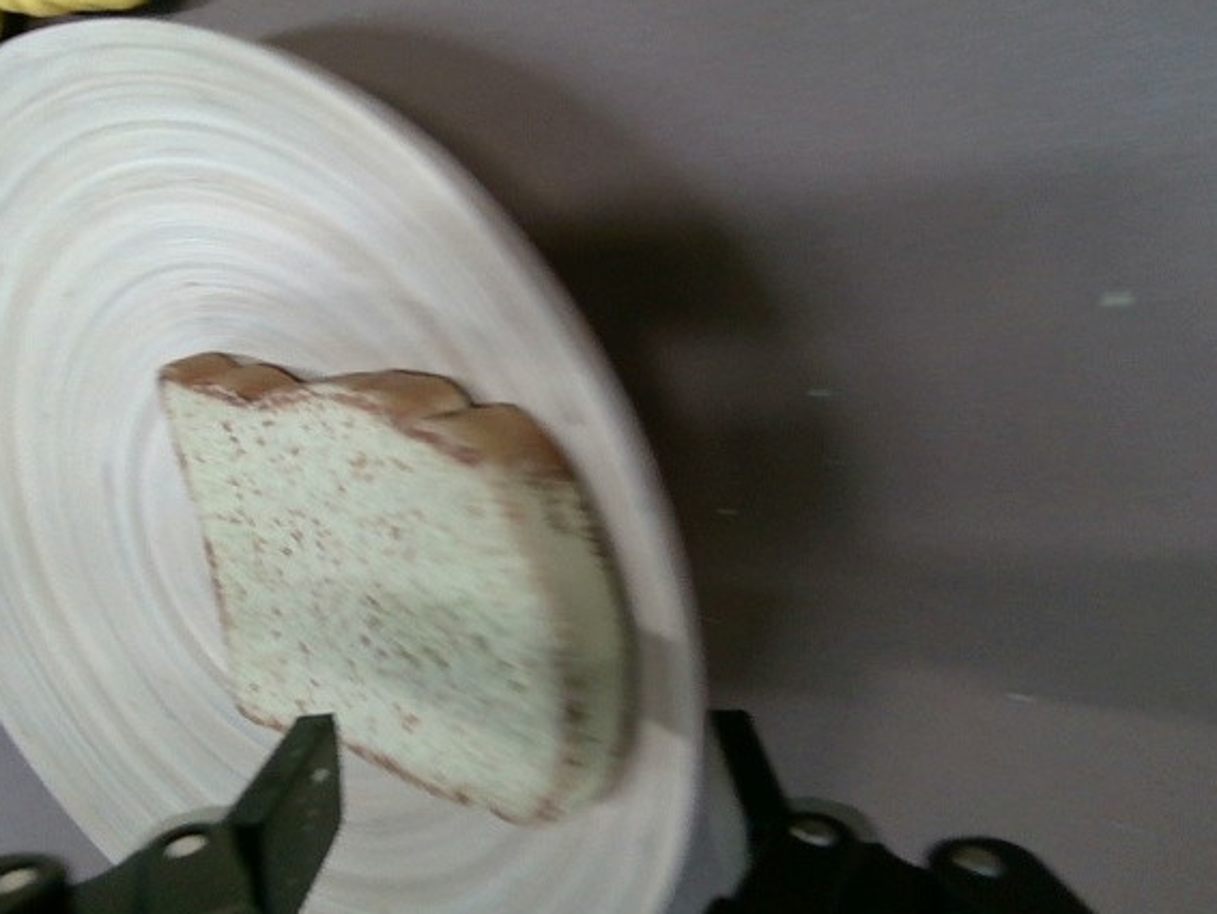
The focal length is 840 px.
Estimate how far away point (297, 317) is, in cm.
21.8
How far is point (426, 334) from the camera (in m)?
0.190
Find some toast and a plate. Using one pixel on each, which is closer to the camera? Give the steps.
Toast: pixel (392, 568), depth ≈ 20.4 cm
Plate: pixel (56, 246), depth ≈ 24.0 cm
Depths: 20.4 < 24.0
Answer: toast
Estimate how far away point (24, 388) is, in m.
0.272
